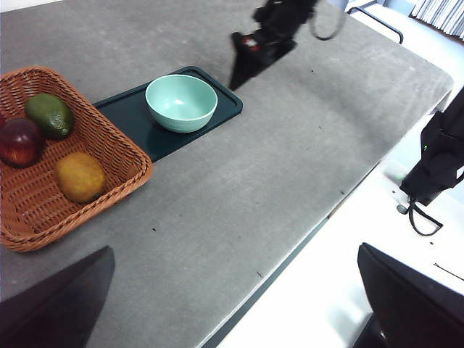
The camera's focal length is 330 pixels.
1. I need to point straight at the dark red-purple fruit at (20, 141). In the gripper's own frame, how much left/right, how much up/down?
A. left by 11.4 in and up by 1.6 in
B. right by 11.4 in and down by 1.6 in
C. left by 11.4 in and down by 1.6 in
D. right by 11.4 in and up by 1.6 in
C.
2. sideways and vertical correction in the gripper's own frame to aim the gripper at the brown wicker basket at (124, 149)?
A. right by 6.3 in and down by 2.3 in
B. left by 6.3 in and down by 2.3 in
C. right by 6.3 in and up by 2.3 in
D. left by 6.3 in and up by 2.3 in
B.
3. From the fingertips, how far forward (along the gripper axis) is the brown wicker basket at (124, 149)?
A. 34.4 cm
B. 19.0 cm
A.
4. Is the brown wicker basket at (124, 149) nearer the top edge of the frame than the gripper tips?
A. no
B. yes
B.
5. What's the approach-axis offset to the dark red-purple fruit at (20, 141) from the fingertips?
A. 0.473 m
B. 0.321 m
B.
